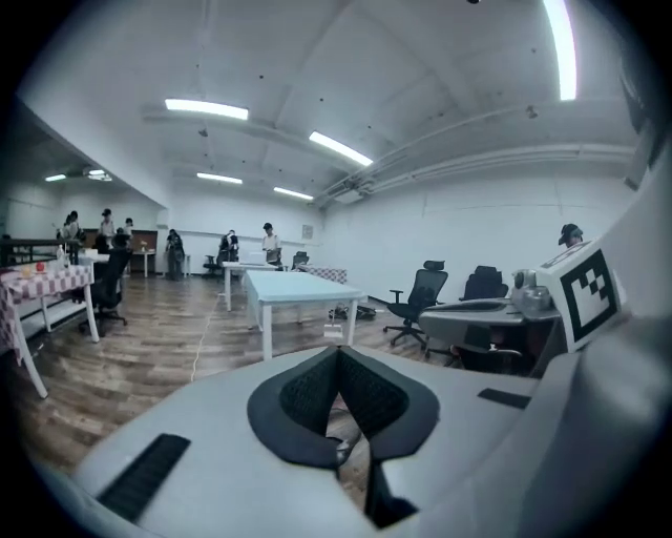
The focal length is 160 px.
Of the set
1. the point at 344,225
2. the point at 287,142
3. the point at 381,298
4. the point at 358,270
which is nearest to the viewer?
the point at 287,142

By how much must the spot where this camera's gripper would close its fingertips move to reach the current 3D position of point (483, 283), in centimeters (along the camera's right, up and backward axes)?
(173.6, -12.9, -136.1)

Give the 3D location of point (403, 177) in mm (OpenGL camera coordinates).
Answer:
(1301, 1770, -2686)

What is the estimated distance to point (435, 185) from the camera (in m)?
2.712

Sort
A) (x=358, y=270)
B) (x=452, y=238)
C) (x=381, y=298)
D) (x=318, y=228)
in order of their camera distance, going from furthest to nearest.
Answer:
(x=318, y=228)
(x=358, y=270)
(x=381, y=298)
(x=452, y=238)

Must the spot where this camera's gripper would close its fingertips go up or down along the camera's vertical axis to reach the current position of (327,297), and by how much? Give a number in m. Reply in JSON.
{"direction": "down", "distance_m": 0.162}

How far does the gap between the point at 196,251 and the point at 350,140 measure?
17.745 feet

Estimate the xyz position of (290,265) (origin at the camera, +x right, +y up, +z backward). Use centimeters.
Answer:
(-177.4, 9.8, -587.7)

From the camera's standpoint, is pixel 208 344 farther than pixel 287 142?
No

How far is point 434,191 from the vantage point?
2.738 meters

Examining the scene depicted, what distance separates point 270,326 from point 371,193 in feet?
13.093

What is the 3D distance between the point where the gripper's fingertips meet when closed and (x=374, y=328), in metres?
2.423

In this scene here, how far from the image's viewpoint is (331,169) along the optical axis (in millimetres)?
3969

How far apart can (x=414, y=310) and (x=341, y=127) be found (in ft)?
11.704

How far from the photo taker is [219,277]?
4468 mm

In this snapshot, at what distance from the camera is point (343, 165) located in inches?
137.46

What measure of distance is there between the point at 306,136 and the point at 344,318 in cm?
383.4

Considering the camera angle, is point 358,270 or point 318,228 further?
point 318,228

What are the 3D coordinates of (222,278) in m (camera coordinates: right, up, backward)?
(-3.643, -0.353, -4.363)

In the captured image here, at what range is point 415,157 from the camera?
2.756 metres

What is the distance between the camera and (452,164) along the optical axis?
1.885 meters

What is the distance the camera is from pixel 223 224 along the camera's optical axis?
4.353m

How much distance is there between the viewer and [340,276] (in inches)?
147.55

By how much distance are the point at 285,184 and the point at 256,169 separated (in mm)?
961

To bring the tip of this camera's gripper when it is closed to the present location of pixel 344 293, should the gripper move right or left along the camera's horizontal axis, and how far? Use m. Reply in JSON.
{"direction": "right", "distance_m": 0.055}

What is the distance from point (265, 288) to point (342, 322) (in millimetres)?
1718

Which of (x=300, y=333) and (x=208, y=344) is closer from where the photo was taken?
(x=208, y=344)
